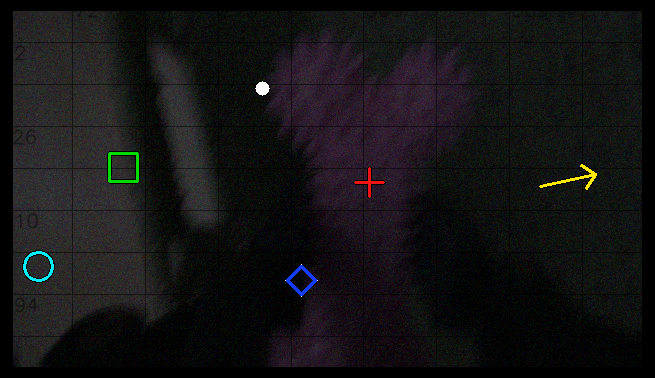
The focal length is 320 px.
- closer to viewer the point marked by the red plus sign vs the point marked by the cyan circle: the point marked by the red plus sign
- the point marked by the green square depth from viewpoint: 0.244 m
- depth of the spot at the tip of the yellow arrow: 0.177 m
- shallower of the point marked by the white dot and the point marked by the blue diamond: the point marked by the blue diamond
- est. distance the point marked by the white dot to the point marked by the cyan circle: 0.229 m
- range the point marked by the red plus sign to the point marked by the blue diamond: 0.030 m
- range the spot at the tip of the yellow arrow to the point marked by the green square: 0.311 m
